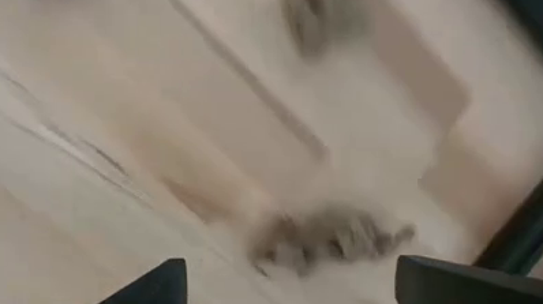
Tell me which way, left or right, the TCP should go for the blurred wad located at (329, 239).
right
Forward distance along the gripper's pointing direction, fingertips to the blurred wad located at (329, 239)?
5.6 inches
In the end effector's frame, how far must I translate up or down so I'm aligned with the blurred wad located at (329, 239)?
down by 2.4 inches
